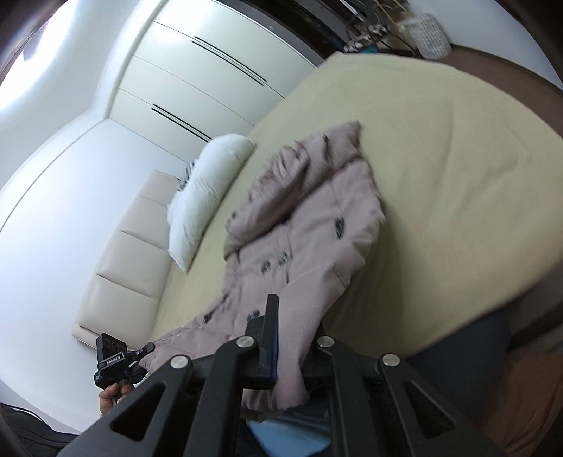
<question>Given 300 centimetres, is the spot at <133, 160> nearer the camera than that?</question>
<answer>Yes</answer>
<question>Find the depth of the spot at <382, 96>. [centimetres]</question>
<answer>43.5 centimetres or so.</answer>
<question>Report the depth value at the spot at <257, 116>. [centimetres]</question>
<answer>I'd estimate 203.6 centimetres.</answer>
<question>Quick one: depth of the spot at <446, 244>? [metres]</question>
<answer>Roughly 0.197 metres from the viewpoint.</answer>
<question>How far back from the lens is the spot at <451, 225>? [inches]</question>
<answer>I'd say 7.8 inches.</answer>
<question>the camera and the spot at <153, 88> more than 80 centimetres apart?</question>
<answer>Yes</answer>
